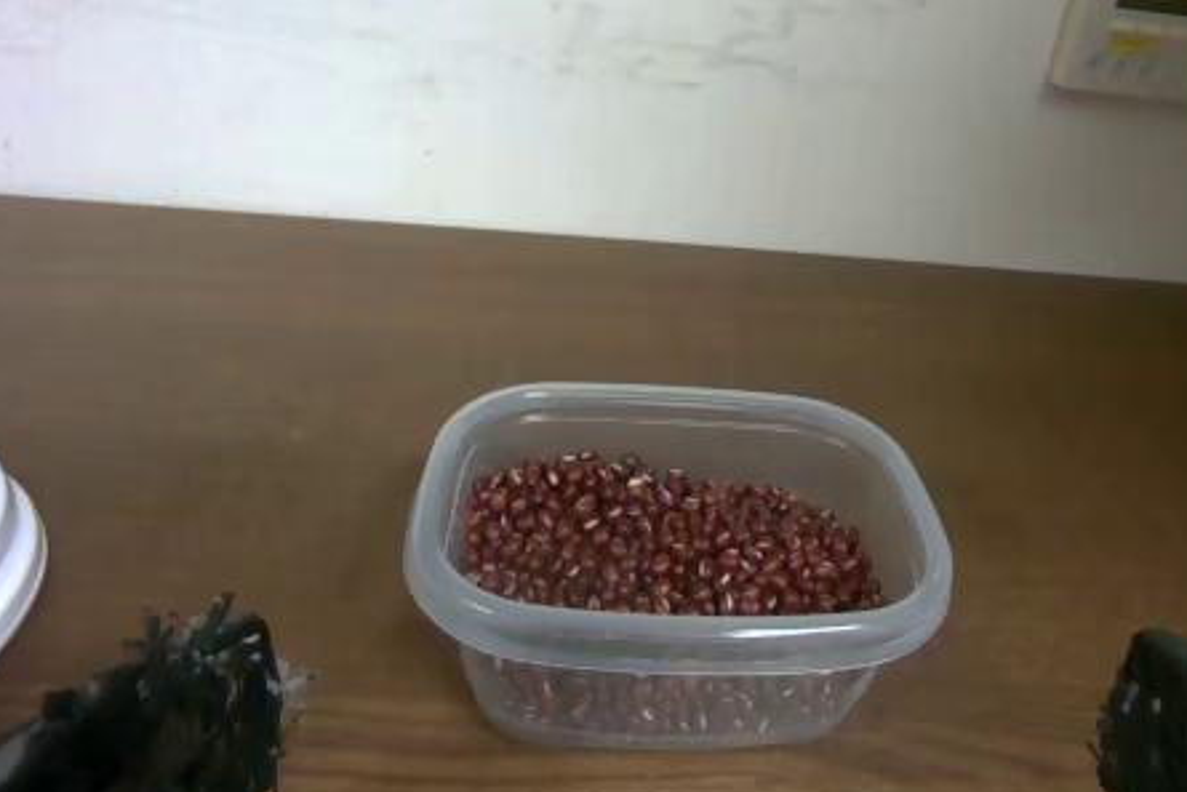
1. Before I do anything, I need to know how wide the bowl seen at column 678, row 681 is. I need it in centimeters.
15.5 centimeters
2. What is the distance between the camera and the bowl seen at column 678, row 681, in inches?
9.5 inches
